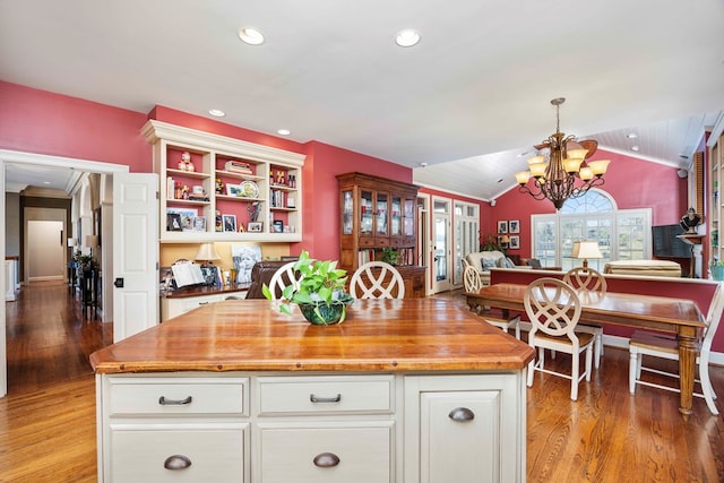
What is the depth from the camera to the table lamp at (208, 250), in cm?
368.8
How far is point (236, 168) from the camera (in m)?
4.04
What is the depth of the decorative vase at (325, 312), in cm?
158.2
